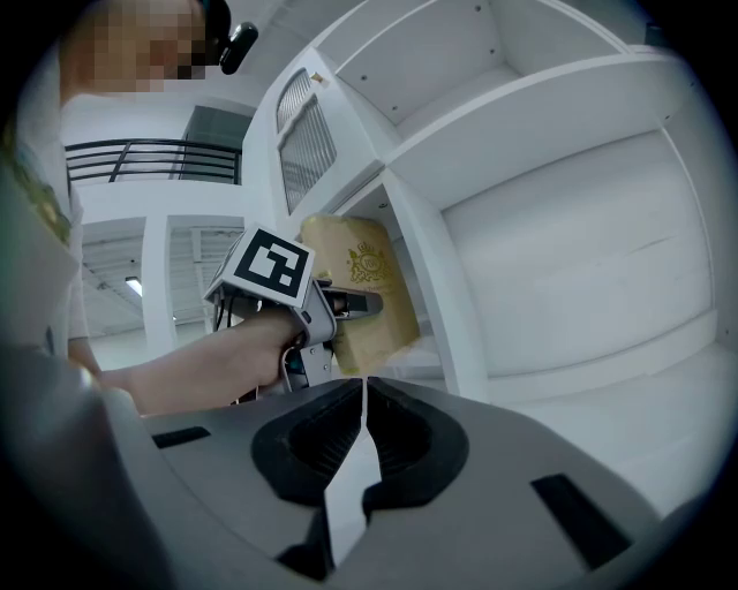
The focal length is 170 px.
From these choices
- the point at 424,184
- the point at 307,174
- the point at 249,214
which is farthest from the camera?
the point at 249,214

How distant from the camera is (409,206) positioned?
20.7cm

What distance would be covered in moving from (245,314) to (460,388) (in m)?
0.250

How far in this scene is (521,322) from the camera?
0.979 ft

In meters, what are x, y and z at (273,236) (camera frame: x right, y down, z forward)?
(-0.082, -0.048, 0.136)

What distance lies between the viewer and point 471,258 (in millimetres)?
359

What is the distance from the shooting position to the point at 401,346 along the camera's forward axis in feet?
0.872

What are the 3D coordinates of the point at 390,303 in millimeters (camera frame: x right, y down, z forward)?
(34, 19, 274)

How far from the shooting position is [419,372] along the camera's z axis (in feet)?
1.511

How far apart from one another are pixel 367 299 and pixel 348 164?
0.631ft

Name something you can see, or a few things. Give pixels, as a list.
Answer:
- book (367,288)

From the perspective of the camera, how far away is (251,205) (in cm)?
136.5

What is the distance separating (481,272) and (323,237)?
1.101 ft

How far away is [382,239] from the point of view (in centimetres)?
30.8

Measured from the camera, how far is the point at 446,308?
0.202m

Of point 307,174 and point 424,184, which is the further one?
point 307,174

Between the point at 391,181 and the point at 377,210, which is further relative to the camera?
the point at 377,210

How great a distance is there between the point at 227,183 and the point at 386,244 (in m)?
2.607
